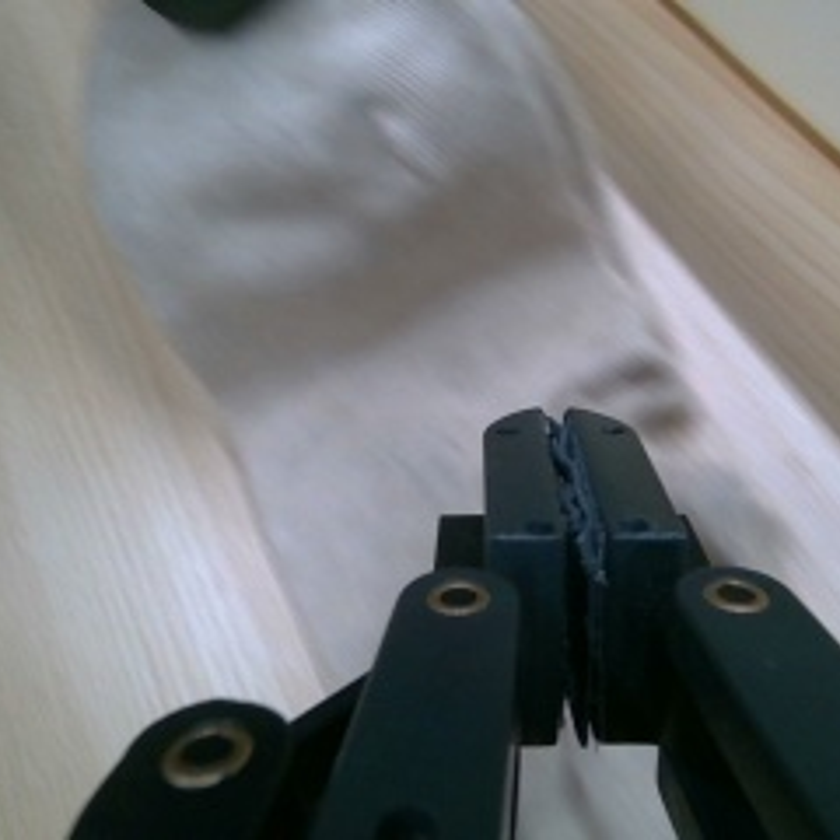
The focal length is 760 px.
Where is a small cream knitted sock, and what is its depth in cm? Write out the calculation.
Pixel: (348, 194)
Opposite edges: (189, 362), (588, 167)
Span in the image = sqrt((588 - 189)^2 + (362 - 167)^2) = 444 px
Real span ≈ 10.1 cm
Depth = focal length * real span / span in the image = 760 * 10.1 / 444 = 17.3 cm
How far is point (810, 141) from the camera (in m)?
0.175
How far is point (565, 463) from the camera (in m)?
0.083
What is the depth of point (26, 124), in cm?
20.3
